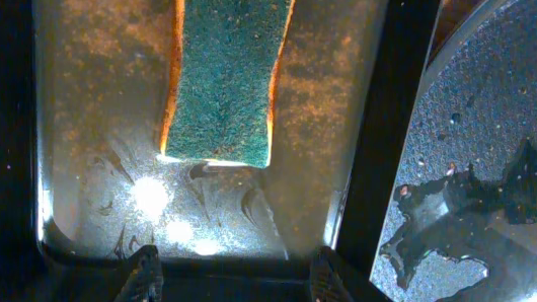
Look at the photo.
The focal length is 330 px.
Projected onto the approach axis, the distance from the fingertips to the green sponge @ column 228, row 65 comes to 7.8 centimetres.
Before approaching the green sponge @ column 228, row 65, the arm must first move 0.3 centimetres to the left and 4.0 centimetres up.
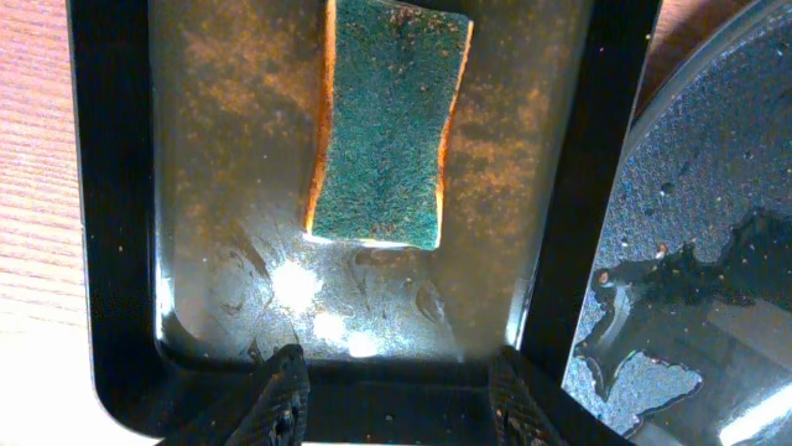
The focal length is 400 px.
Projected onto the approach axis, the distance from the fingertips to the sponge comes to 7.8 centimetres.
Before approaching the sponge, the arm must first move 0.3 centimetres to the left and 4.0 centimetres up.
